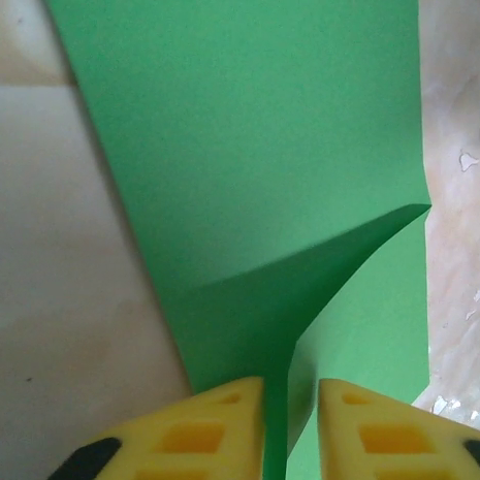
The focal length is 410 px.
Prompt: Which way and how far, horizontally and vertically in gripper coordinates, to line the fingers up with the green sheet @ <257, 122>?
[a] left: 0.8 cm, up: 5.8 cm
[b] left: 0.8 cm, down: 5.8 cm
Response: a

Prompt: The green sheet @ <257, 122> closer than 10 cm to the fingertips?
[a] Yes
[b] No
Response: a

